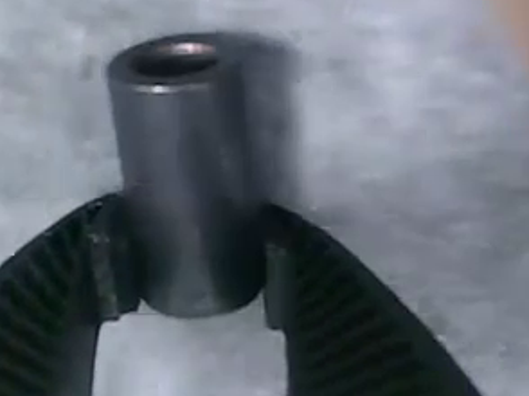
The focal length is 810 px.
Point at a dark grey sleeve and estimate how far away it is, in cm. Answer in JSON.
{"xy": [180, 162], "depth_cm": 10.3}
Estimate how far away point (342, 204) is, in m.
0.12
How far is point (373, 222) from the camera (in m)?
0.12
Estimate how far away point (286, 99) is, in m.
0.12
